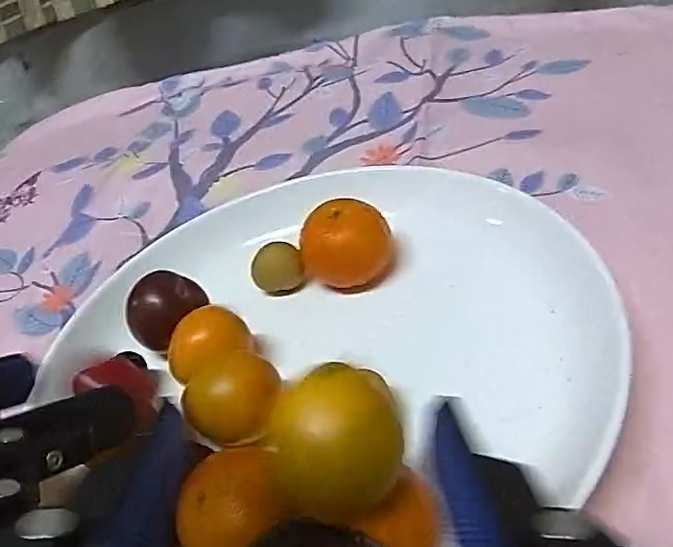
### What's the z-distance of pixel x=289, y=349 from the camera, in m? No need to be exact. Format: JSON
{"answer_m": 0.27}

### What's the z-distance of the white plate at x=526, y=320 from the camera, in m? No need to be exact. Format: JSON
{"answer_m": 0.24}

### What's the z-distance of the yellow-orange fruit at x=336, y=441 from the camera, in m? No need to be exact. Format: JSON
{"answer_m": 0.15}

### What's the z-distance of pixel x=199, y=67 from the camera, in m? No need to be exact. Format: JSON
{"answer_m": 1.04}

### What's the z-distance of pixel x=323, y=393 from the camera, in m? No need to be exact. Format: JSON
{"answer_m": 0.15}

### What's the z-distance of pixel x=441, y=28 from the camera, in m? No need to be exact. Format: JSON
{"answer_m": 0.50}

